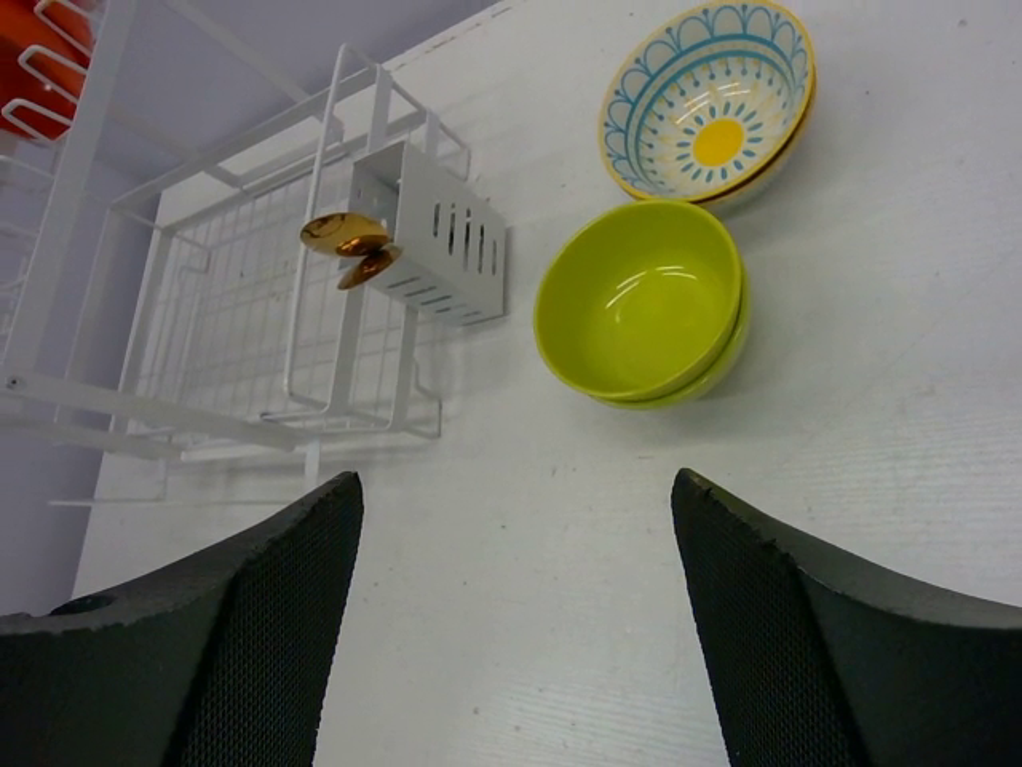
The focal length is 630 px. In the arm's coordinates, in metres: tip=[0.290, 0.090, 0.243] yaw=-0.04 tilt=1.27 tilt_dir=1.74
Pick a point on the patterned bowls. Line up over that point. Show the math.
Patterned bowls: at (708, 104)
Where the gripper would land: (766, 544)
Gap right in the image: about 0.003 m
Gap up in the image: about 0.268 m
Image right, in the arm's axes = (cos(yaw), sin(yaw)) = (cos(-0.04), sin(-0.04)) = (0.999, -0.040)
Image up, in the arm's axes = (-sin(yaw), cos(yaw)) = (0.040, 0.999)
Move = gap right * image right + gap up * image up = 0.003 * (0.999, -0.040) + 0.268 * (0.040, 0.999) = (0.014, 0.268) m
Goal = tip + move = (0.290, 0.090) + (0.014, 0.268) = (0.304, 0.358) m
Length of the move = sqrt(0.014^2 + 0.268^2) = 0.268 m
Lined up before moving (within 0.02 m)? 0.268 >= 0.02, so no
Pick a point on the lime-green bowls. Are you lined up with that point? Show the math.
Lime-green bowls: at (644, 318)
Where the gripper would land: (766, 544)
Gap right in the image: about -0.047 m
Gap up in the image: about 0.131 m
Image right, in the arm's axes = (cos(yaw), sin(yaw)) = (cos(-0.04), sin(-0.04)) = (0.999, -0.040)
Image up, in the arm's axes = (-sin(yaw), cos(yaw)) = (0.040, 0.999)
Move = gap right * image right + gap up * image up = -0.047 * (0.999, -0.040) + 0.131 * (0.040, 0.999) = (-0.042, 0.133) m
Goal = tip + move = (0.290, 0.090) + (-0.042, 0.133) = (0.248, 0.223) m
Length of the move = sqrt((-0.042)^2 + 0.133^2) = 0.139 m
Lined up (within 0.02 m)? 0.139 >= 0.02, so no
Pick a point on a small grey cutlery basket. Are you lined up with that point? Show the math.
Small grey cutlery basket: at (435, 232)
Where the gripper would land: (766, 544)
Gap right in the image: about -0.161 m
Gap up in the image: about 0.198 m
Image right, in the arm's axes = (cos(yaw), sin(yaw)) = (cos(-0.04), sin(-0.04)) = (0.999, -0.040)
Image up, in the arm's axes = (-sin(yaw), cos(yaw)) = (0.040, 0.999)
Move = gap right * image right + gap up * image up = -0.161 * (0.999, -0.040) + 0.198 * (0.040, 0.999) = (-0.153, 0.204) m
Goal = tip + move = (0.290, 0.090) + (-0.153, 0.204) = (0.137, 0.294) m
Length of the move = sqrt((-0.153)^2 + 0.204^2) = 0.255 m
Lined up (within 0.02 m)? 0.255 >= 0.02, so no
